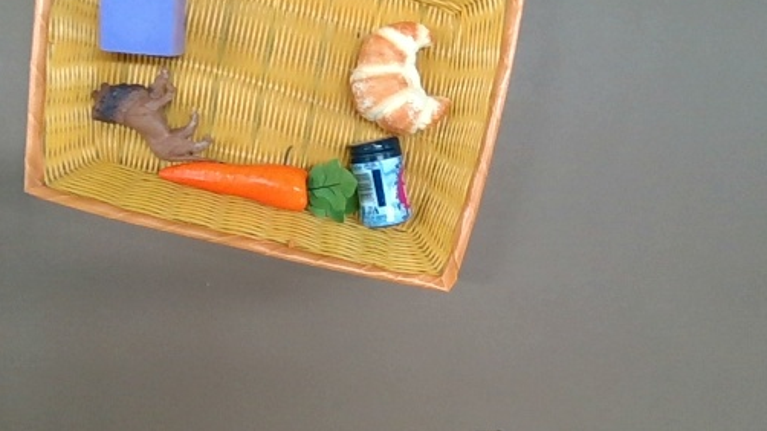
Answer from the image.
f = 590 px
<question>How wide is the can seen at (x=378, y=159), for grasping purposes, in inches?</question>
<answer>Close to 1.6 in.</answer>
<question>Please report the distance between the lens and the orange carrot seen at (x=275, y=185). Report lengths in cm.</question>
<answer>54.3 cm, roughly.</answer>
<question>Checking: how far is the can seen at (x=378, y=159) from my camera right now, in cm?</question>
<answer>That's 52.9 cm.</answer>
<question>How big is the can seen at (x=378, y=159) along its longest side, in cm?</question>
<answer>It's 7.7 cm long.</answer>
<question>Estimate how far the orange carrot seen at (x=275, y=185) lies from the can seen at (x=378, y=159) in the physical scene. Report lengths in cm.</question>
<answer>Around 9.6 cm.</answer>
